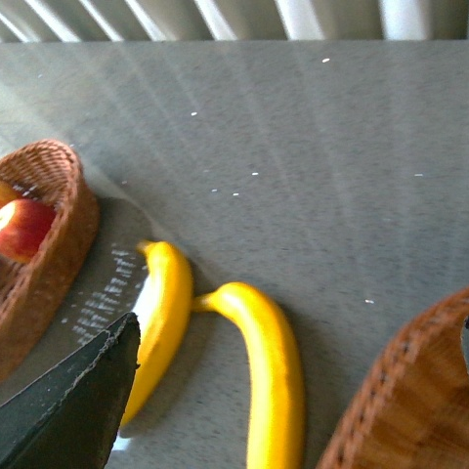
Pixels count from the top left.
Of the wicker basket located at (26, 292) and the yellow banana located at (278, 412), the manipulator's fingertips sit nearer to the yellow banana.
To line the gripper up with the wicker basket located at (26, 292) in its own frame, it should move 227 mm left and 146 mm down.
